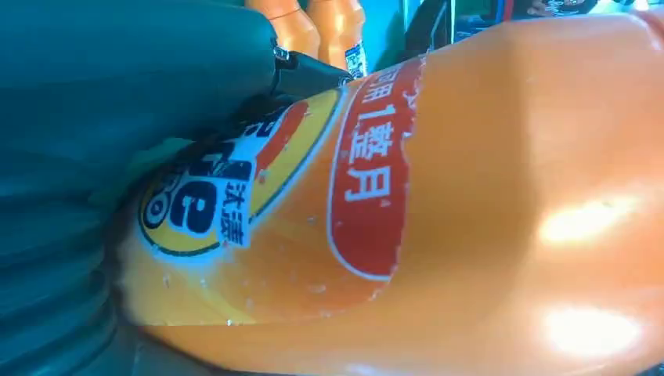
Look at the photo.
Q: Give me the depth of the spot at pixel 309,43.
a. 12.8 inches
b. 7.7 inches
A: a
Q: Distance between the spot at pixel 291,39 and the spot at pixel 326,55 please
a. 1.9 inches
b. 7.4 inches
c. 3.8 inches
d. 1.0 inches
A: c
Q: i need the depth for the spot at pixel 291,39
a. 6.3 inches
b. 12.2 inches
c. 3.2 inches
A: b
Q: How far is the spot at pixel 326,55 from where the picture was taken?
a. 3.8 inches
b. 1.9 inches
c. 7.8 inches
d. 15.7 inches
A: d
